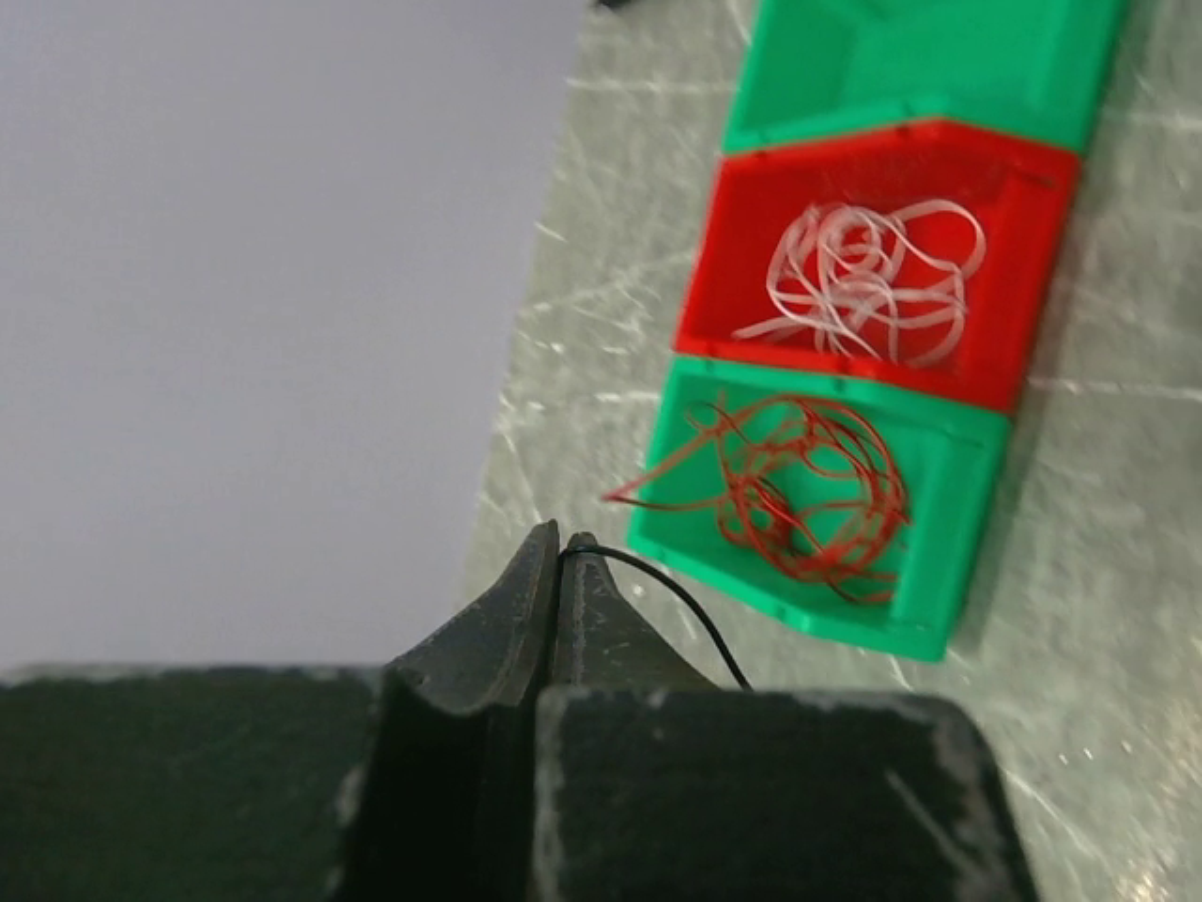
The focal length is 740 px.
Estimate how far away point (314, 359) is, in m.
0.659
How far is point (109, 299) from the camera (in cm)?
56.2
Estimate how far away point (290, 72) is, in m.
0.608
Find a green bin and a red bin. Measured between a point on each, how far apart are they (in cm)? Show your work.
Green bin: pixel (808, 606), depth ≈ 35.6 cm
Red bin: pixel (883, 160), depth ≈ 36.5 cm
Offset in the image plane ≈ 22.4 cm
Depth offset = 36.5 - 35.6 = 0.9 cm
Straight-line distance = √(offset in the image plane² + depth offset²) = √(22.4² + 0.9²) = 22.4 cm
